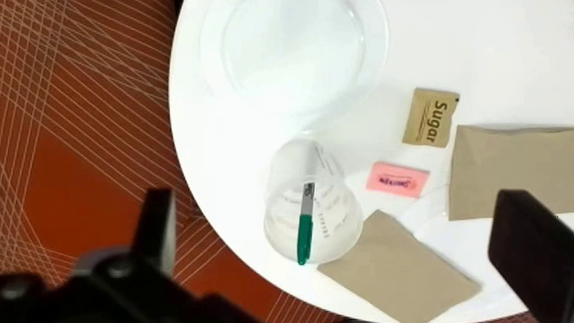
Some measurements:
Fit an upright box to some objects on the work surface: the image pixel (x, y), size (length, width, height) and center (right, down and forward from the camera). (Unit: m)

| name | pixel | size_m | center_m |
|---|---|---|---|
| clear plastic cup | [337, 220] | [0.090, 0.084, 0.091] | [0.020, 0.039, 0.619] |

